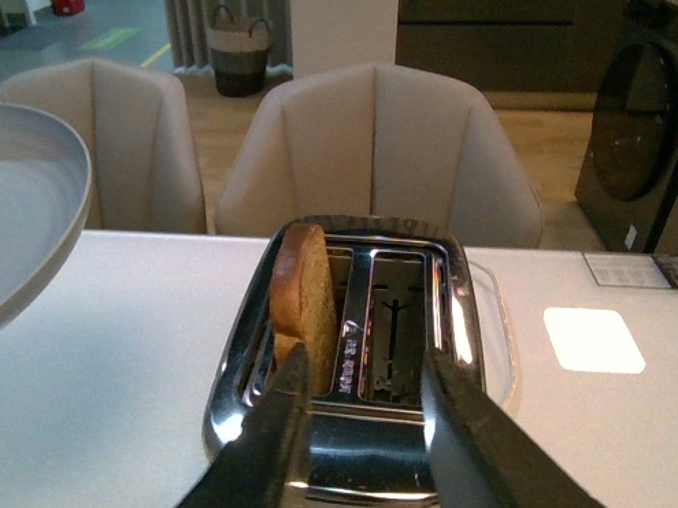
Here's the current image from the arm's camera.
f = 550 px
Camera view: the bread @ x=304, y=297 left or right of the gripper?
left
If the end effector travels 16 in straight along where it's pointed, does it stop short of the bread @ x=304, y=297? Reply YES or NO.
NO
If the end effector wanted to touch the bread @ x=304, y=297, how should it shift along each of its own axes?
0.7 in left, 4.8 in down and 7.4 in forward
